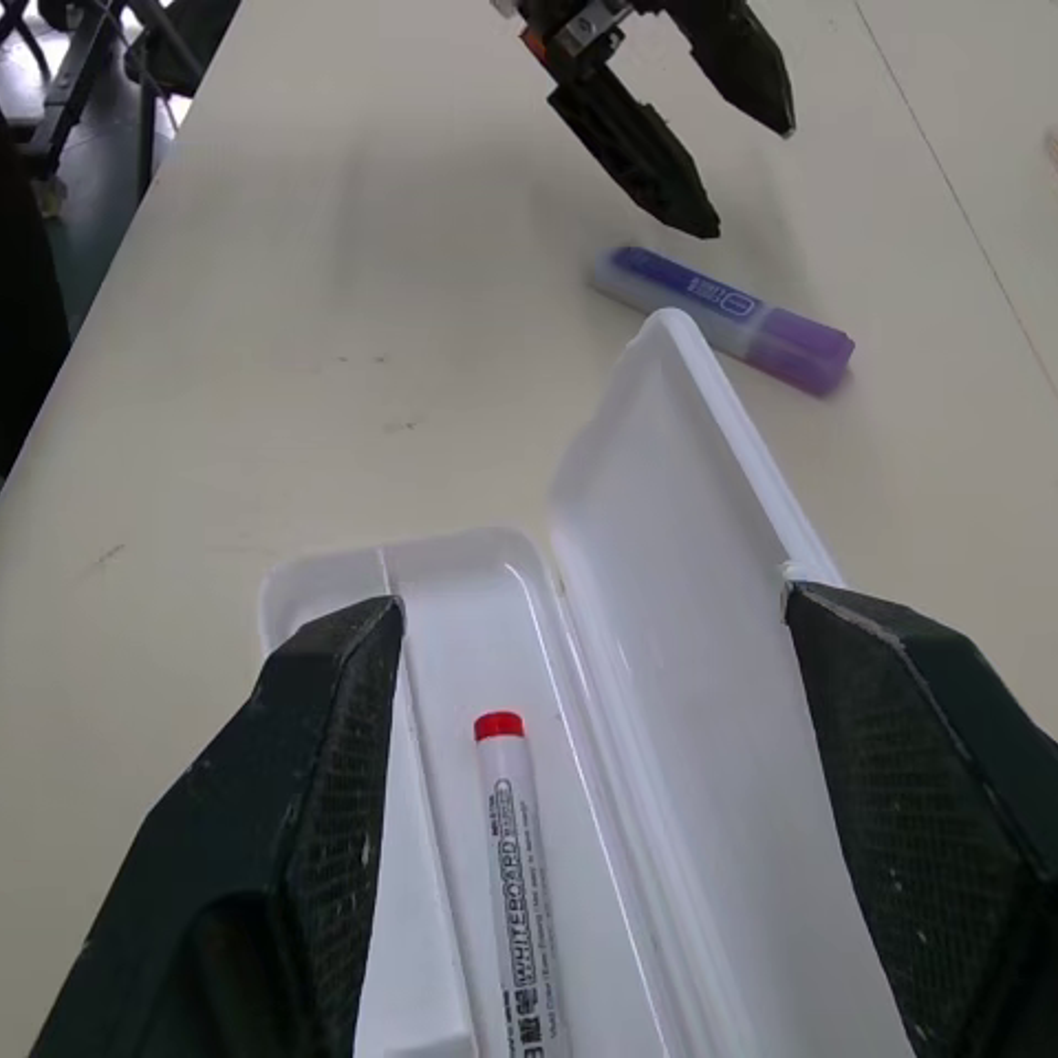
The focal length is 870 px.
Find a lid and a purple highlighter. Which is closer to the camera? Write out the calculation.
Lid: pixel (684, 534), depth: about 20.3 cm
Purple highlighter: pixel (781, 342), depth: about 32.6 cm
Compare the depths: 20.3 < 32.6
Closer to the camera: lid
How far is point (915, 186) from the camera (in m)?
0.422
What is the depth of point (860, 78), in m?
0.482
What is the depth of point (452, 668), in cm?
25.8
